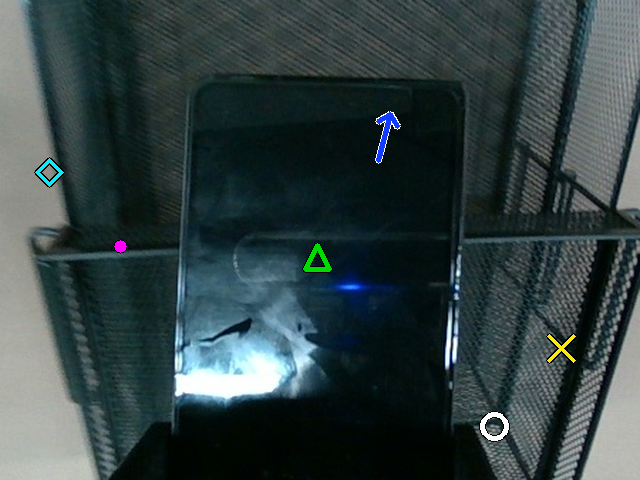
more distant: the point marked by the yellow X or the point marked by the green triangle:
point marked by the yellow X
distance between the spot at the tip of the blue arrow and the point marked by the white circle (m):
0.319
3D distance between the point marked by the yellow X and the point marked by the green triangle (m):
0.214
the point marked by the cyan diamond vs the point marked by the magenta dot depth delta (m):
0.137
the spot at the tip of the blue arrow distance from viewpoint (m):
0.134
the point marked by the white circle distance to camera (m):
0.385
